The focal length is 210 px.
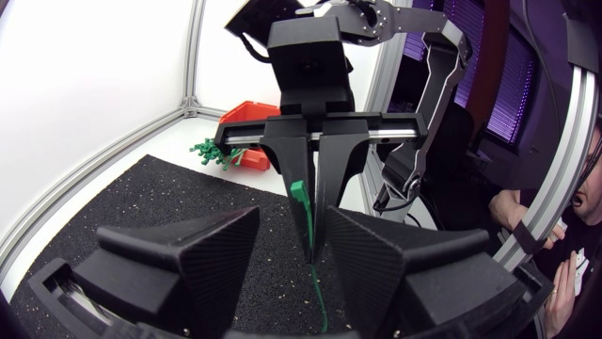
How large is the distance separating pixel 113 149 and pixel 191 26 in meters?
0.536

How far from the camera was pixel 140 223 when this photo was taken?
0.303 metres

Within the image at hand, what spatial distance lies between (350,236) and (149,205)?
422 millimetres

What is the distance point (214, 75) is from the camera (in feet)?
2.511

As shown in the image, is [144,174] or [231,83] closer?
[144,174]

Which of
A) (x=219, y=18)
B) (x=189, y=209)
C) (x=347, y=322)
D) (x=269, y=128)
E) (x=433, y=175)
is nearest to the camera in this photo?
(x=269, y=128)

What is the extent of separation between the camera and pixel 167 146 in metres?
0.574

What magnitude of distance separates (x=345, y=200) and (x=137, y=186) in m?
0.496

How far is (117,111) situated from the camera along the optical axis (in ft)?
1.505

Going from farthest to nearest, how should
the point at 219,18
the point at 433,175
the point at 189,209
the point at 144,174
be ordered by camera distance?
1. the point at 433,175
2. the point at 219,18
3. the point at 144,174
4. the point at 189,209

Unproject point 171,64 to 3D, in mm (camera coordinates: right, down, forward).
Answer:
(-446, -329, 650)

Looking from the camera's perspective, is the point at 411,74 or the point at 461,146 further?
the point at 411,74

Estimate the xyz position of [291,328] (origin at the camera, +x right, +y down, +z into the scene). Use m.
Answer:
(-0.001, 0.232, 0.214)

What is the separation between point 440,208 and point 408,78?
1.234 metres

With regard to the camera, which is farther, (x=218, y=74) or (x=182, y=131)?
(x=218, y=74)

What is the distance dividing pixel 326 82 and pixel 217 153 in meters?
0.349

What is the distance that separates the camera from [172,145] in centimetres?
58.4

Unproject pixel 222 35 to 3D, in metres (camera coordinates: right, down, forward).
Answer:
(-0.264, -0.448, 0.690)

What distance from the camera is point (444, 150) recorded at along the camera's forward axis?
1.130 m

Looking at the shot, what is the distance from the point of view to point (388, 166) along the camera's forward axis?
38.5 cm

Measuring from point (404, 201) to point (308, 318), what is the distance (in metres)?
0.276

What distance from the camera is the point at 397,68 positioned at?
0.621 m

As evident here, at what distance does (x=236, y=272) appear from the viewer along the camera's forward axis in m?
0.066
